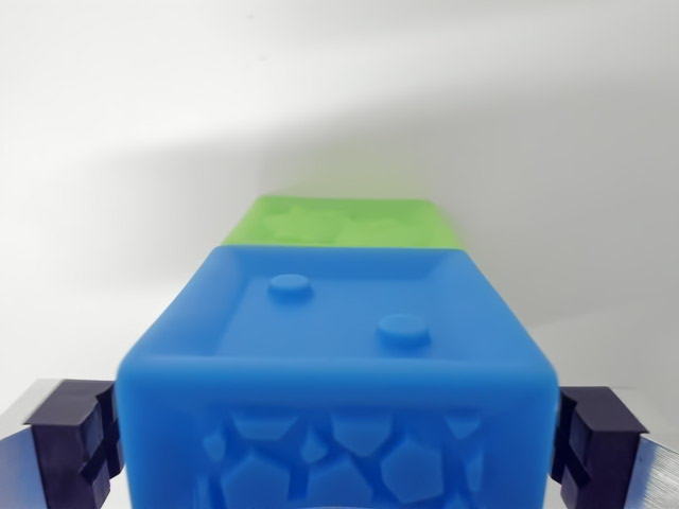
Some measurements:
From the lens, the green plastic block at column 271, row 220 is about 14.2 centimetres away.
